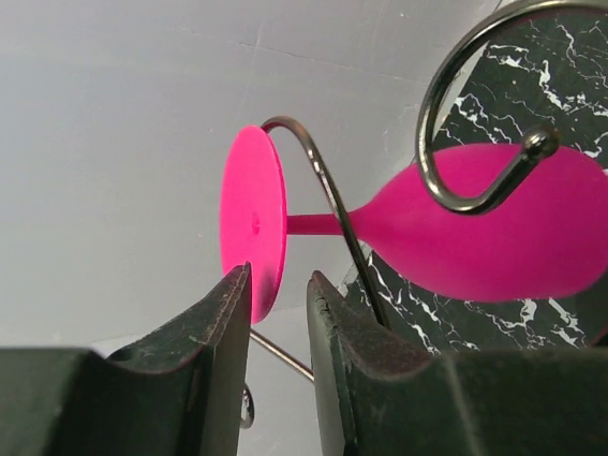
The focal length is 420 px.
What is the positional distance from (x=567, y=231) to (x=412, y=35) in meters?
0.341

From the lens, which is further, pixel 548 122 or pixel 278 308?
pixel 278 308

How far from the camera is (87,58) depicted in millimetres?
338

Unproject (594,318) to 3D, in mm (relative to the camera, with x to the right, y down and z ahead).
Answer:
(245, 76, 364)

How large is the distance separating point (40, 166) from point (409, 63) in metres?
0.392

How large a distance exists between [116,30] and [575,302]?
461mm

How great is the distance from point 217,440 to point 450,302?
46.7 centimetres

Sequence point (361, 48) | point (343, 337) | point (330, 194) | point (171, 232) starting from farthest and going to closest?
point (171, 232), point (361, 48), point (330, 194), point (343, 337)

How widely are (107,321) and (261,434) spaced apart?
0.820 feet

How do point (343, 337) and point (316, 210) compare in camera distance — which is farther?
point (316, 210)

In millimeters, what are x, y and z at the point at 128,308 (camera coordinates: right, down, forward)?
(-234, 107, 547)

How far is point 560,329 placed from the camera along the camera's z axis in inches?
15.81

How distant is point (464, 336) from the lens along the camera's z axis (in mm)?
494

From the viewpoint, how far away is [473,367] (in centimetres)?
3.3

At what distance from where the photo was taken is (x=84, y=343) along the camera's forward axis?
1.813ft

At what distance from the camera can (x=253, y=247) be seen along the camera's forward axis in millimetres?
155

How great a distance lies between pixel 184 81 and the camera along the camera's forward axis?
0.384 meters

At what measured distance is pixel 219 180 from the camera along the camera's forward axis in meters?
0.476

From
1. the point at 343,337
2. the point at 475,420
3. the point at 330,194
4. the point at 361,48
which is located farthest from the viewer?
the point at 361,48

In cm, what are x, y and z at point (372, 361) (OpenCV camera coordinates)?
(1.1, 2.2, 7.1)

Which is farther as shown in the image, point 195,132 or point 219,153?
point 219,153

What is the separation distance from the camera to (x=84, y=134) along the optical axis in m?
0.378

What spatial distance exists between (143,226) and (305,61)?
25.4 cm
